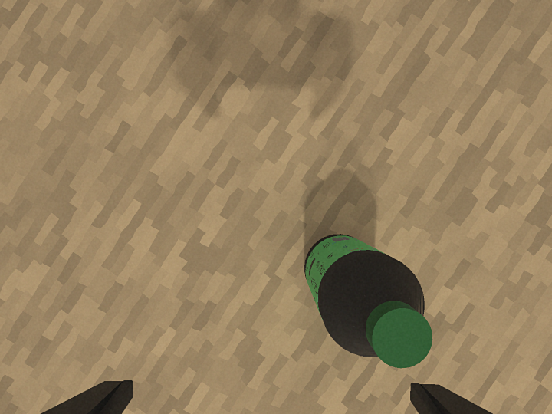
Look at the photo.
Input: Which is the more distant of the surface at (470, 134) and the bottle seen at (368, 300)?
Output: surface at (470, 134)
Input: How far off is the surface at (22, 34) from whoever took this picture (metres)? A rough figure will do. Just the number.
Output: 0.35
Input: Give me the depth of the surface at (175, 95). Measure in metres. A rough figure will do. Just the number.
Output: 0.36
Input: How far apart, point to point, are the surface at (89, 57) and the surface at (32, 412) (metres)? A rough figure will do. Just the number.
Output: 0.35
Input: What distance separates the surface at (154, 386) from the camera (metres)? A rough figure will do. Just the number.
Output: 0.36
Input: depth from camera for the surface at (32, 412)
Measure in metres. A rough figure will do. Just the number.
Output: 0.36
